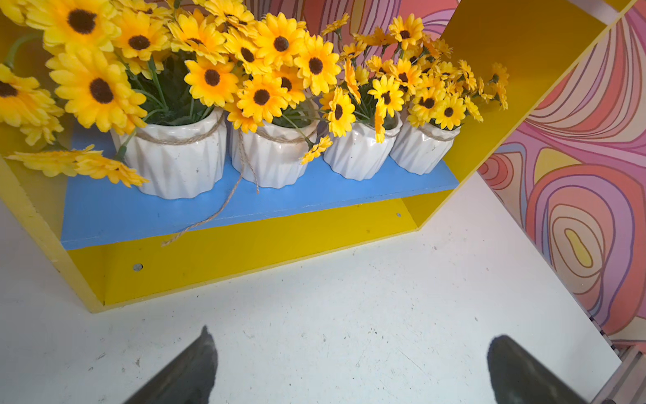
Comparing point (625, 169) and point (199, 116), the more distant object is point (625, 169).
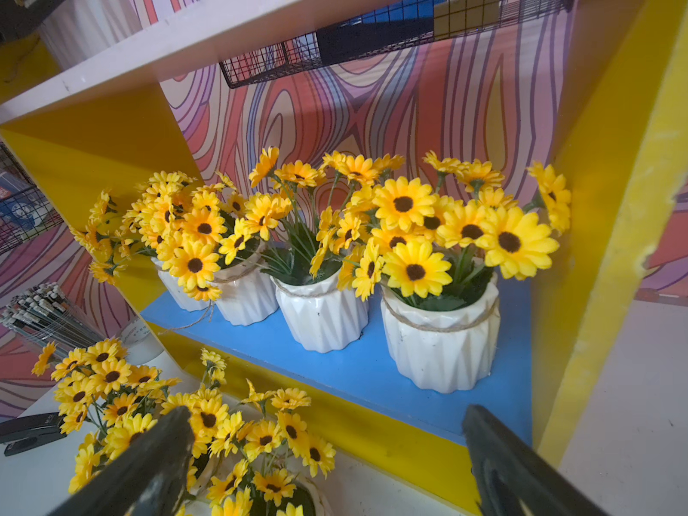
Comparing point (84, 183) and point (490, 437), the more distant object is point (84, 183).
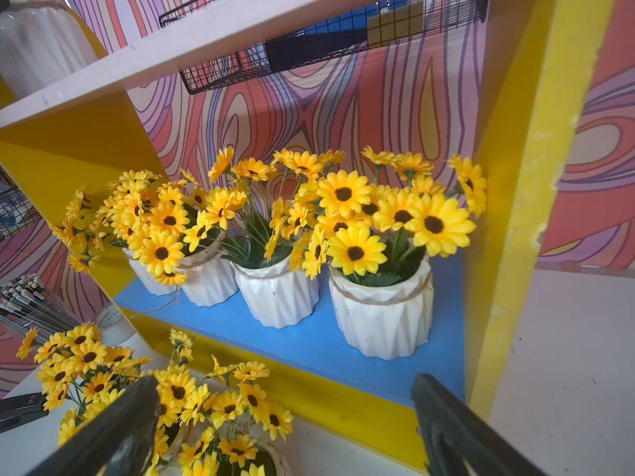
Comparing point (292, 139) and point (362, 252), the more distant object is point (292, 139).
